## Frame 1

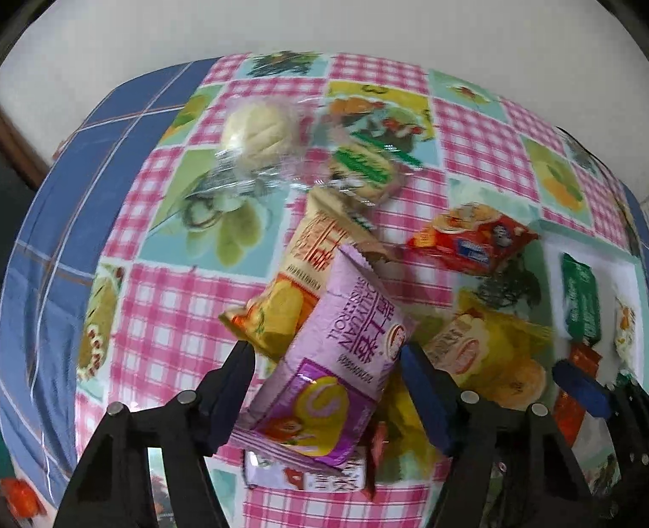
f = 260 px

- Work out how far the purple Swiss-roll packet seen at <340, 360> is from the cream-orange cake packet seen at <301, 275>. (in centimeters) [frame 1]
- approx. 4.9 centimetres
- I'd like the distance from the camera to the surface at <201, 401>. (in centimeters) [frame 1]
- approx. 6.9 centimetres
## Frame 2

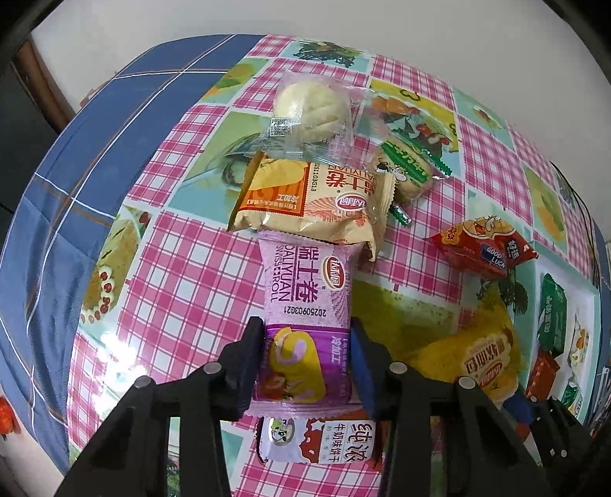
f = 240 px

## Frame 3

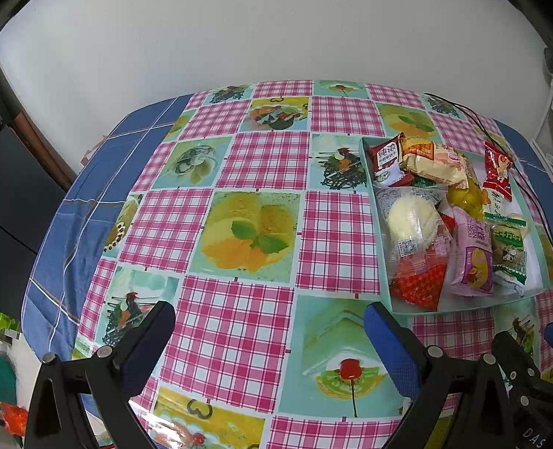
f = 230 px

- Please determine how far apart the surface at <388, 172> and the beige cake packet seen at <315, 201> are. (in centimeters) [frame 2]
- approx. 6.7 centimetres
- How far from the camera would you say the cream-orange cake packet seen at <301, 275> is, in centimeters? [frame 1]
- approx. 13.0 centimetres
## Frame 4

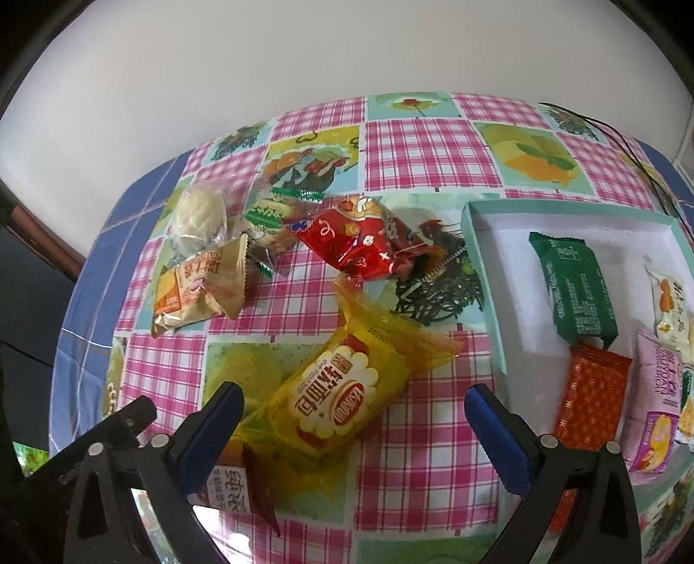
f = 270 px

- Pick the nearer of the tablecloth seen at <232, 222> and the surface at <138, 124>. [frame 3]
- the tablecloth seen at <232, 222>
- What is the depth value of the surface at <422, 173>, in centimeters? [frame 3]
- approx. 21.1 centimetres
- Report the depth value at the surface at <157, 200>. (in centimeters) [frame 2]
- approx. 16.3 centimetres
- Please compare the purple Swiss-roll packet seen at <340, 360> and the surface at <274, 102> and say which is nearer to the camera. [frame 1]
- the purple Swiss-roll packet seen at <340, 360>
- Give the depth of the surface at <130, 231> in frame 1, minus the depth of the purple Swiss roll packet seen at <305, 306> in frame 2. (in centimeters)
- 7.4 centimetres
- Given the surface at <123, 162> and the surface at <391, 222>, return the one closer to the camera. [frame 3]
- the surface at <391, 222>
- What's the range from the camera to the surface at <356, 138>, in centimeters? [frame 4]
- approx. 24.6 centimetres
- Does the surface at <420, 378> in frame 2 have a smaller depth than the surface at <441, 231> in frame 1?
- yes
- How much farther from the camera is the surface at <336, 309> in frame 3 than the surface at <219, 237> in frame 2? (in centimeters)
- 4.0 centimetres
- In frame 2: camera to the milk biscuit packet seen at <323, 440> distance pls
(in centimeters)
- approx. 9.8 centimetres
